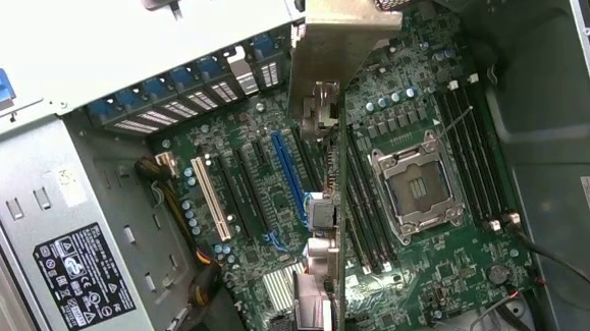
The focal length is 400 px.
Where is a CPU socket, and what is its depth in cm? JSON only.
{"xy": [415, 179], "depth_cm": 40.2}
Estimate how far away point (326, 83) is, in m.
0.145
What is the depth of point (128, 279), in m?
0.270
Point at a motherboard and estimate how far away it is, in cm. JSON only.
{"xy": [432, 256], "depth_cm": 41.3}
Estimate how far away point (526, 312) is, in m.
0.438
